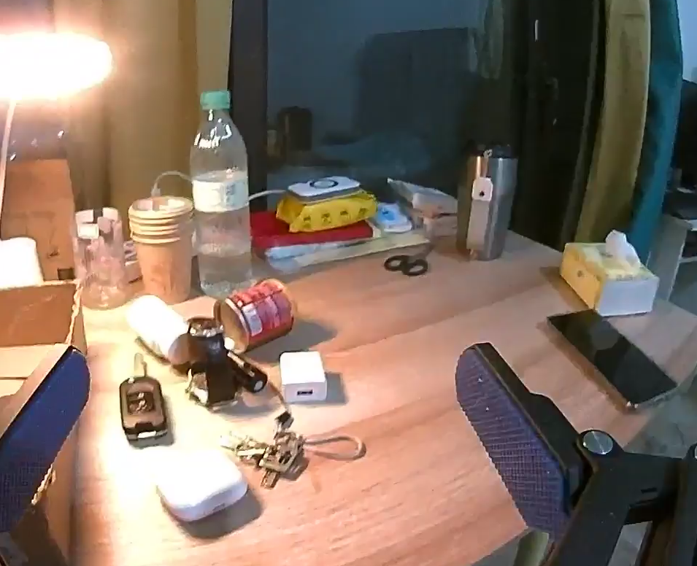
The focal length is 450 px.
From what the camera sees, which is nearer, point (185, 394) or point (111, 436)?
point (111, 436)

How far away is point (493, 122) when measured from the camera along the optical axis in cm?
117.3

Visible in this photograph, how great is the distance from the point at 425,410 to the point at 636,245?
0.93 metres

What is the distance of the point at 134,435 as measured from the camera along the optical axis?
285 mm

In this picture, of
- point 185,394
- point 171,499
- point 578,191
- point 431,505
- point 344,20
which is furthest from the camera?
point 578,191

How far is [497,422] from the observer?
0.09 metres

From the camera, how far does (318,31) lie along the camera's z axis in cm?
72.6

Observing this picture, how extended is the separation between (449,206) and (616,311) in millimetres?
329

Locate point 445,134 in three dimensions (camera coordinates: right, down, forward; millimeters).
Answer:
(248, -356, 1054)

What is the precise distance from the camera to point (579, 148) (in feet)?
3.52

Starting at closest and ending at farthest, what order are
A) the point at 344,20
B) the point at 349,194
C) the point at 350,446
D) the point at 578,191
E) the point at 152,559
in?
the point at 152,559, the point at 350,446, the point at 349,194, the point at 344,20, the point at 578,191

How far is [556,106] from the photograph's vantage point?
106.5 centimetres

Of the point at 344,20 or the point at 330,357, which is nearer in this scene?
the point at 330,357

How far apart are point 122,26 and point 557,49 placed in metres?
1.08

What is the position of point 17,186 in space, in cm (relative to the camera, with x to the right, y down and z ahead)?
(-37.4, -10.0, 40.2)

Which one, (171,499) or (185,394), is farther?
(185,394)

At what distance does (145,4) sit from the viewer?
466 millimetres

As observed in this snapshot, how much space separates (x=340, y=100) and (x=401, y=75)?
0.18 m

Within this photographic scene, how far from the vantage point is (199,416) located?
12.93 inches

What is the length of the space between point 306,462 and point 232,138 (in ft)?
1.08

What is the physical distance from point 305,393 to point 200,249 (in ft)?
0.75

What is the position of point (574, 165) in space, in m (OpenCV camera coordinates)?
(0.631, -0.293, 1.099)

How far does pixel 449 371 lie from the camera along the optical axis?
404 millimetres
